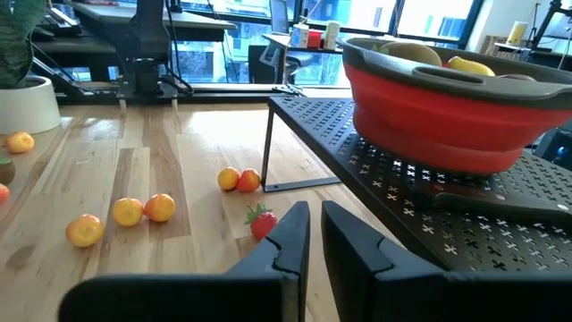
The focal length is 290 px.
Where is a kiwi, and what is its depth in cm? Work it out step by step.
Position in the image: (417, 53)
Opposite edges: (384, 45), (439, 57)
Apparent size = sqrt((439 - 384)**2 + (57 - 45)**2) = 56 px
True size ~ 5.1 cm
Depth = focal length * true size / apparent size = 290 * 5.1 / 56 = 26.4 cm
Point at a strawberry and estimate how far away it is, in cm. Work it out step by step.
Position in the image: (263, 220)
Opposite edges: (250, 226), (272, 210)
Apparent size = sqrt((272 - 250)**2 + (226 - 210)**2) = 27 px
True size ~ 3.0 cm
Depth = focal length * true size / apparent size = 290 * 3.0 / 27 = 32.2 cm
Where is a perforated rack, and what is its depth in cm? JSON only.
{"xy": [477, 241], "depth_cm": 15.6}
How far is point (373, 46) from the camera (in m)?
0.299
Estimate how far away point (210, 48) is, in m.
3.405
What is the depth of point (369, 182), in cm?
19.9
